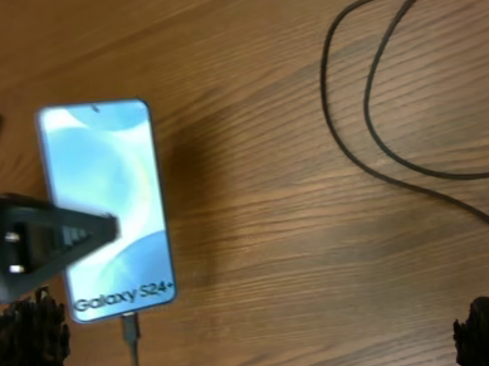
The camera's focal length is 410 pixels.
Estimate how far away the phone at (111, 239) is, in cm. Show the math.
Real size: about 15.3 cm
Endpoints: (91, 104), (123, 313)
Size in the image = sqrt((123 - 91)^2 + (313 - 104)^2) = 211 px
Depth = focal length * real size / size in the image = 410 * 15.3 / 211 = 29.7 cm
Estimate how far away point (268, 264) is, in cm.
42.0
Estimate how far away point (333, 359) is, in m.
0.402
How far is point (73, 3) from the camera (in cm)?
48.9
